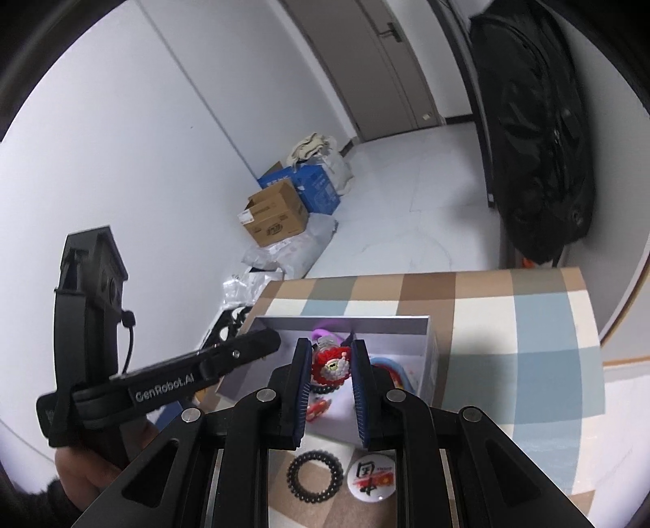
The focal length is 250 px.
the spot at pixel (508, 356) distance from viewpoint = 166 mm.
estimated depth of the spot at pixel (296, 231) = 1116 mm.
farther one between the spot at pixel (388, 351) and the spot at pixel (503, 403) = The spot at pixel (388, 351).
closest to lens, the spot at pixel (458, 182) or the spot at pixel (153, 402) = The spot at pixel (153, 402).
